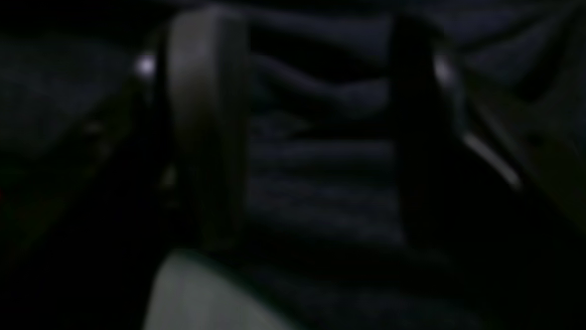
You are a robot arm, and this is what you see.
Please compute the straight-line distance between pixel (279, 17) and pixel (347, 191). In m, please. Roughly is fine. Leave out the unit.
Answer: 0.07
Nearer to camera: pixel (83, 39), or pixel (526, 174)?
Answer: pixel (526, 174)
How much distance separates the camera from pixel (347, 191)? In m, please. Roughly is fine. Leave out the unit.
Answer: 0.20
